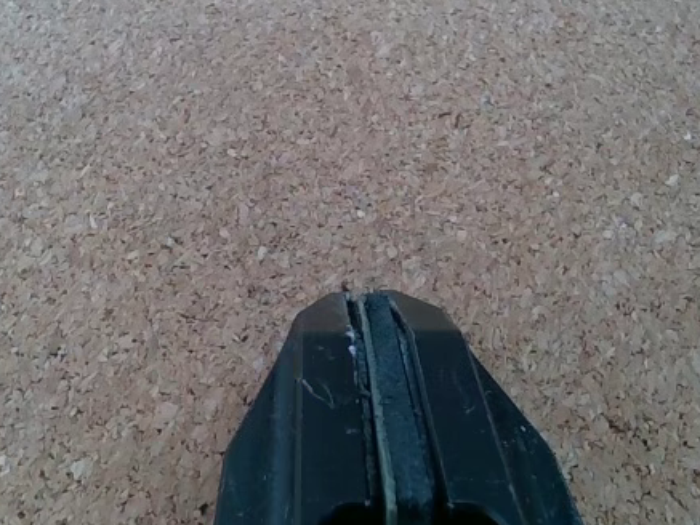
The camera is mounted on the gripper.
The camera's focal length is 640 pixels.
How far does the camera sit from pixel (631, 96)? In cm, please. Depth: 13 cm.
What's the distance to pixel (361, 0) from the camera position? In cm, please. The depth is 15 cm.
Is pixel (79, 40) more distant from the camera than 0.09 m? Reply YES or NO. YES.
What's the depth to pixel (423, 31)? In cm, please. Somewhere near 14 cm.
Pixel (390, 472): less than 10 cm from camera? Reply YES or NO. YES.
